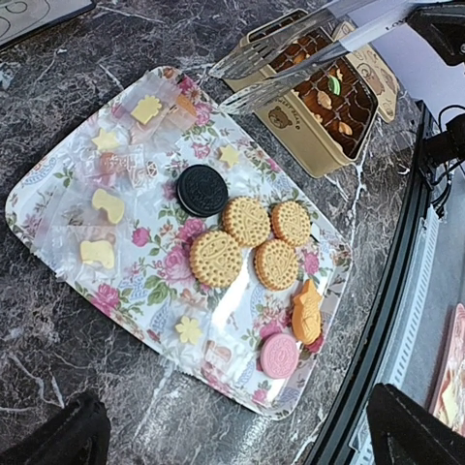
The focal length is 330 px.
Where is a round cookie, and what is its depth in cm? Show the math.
Position in the image: (245, 217)
Opposite edges: (229, 202), (266, 239)
Apparent size = √((266 - 229)² + (239 - 202)²) = 52 px
Actual size ≈ 4.8 cm
Depth = focal length · actual size / apparent size = 330 · 4.8 / 52 = 30.5 cm
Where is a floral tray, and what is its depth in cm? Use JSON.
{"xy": [153, 288], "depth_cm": 24.7}
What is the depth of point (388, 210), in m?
0.473
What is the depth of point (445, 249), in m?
0.576
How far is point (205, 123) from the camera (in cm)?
31.0
